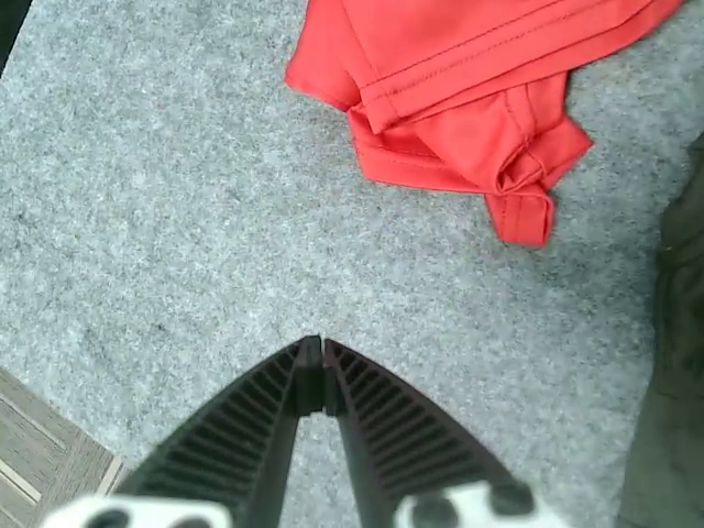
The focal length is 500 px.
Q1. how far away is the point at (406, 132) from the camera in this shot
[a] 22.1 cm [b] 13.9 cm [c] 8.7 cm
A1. a

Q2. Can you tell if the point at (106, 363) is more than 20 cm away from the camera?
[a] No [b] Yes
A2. b

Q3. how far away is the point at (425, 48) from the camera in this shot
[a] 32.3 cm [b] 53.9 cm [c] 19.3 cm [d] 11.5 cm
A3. c

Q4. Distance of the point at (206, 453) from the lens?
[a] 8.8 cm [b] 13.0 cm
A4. a

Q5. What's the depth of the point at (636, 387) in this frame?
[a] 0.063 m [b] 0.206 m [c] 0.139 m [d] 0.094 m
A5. b

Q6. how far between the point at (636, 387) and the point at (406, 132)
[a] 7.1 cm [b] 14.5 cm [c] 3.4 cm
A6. b

